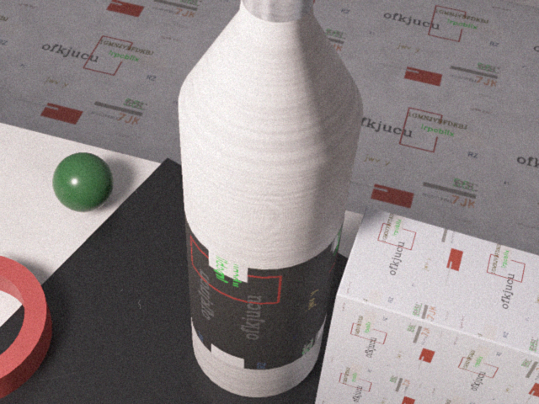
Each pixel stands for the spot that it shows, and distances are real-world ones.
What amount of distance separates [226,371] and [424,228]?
0.169 metres

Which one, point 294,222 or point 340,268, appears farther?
point 340,268

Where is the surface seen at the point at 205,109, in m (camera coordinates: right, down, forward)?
(-0.028, -0.041, 0.387)

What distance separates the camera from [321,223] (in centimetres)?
43.1

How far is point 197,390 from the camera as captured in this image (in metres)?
0.572

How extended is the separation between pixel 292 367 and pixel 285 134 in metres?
0.218

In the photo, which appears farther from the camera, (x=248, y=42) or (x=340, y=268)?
(x=340, y=268)

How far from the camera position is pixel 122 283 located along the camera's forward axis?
61.9cm

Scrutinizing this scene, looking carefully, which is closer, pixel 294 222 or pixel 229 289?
pixel 294 222

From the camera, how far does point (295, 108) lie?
0.374 m

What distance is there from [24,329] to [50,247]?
87 mm

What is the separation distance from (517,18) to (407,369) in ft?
5.672

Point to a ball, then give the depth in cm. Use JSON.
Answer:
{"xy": [82, 182], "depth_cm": 62.6}

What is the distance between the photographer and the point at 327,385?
0.513m

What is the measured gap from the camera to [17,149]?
0.694m

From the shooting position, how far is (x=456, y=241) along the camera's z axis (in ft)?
1.500

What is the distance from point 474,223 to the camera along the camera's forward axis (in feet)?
5.460

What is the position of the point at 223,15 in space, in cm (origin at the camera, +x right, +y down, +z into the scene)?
(-10.6, -43.1, 199.8)
